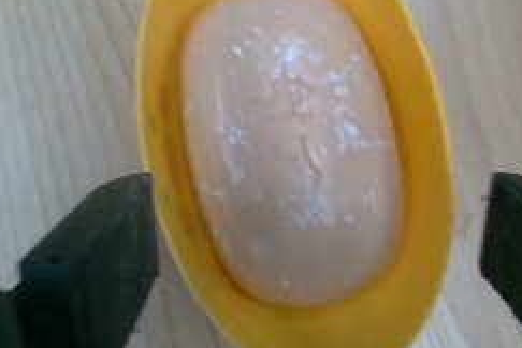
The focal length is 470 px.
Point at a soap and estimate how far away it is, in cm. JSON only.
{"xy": [295, 142], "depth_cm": 13.1}
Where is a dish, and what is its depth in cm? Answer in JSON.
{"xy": [430, 187], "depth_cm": 13.2}
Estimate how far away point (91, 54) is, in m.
0.178
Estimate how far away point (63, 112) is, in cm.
17.5
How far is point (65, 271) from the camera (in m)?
0.064
